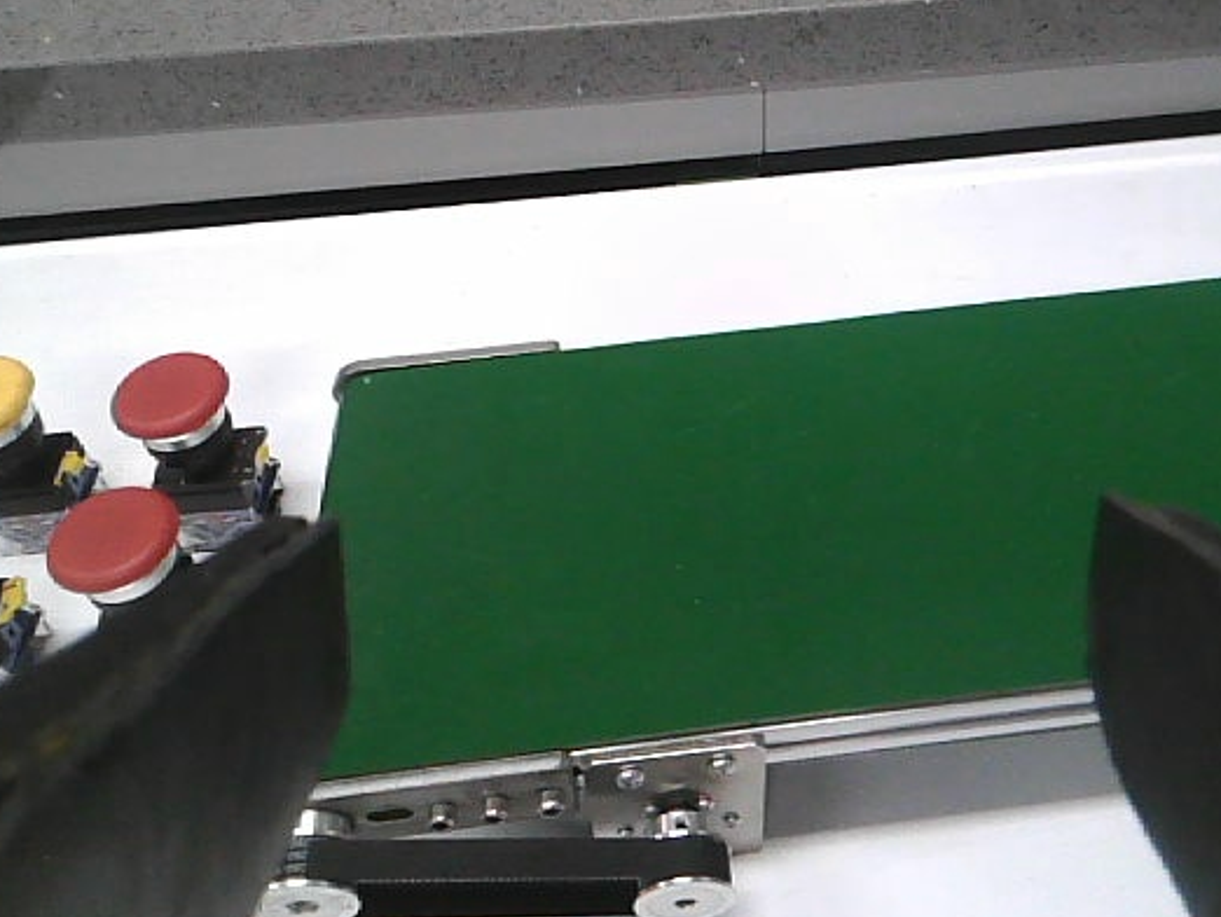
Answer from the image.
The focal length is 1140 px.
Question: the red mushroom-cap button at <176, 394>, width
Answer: 3.7 cm.

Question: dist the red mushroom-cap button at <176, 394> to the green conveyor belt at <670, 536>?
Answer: 18.0 cm.

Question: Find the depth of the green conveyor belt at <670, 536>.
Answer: 35.1 cm.

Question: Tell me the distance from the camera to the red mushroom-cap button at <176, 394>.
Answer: 39.4 cm.

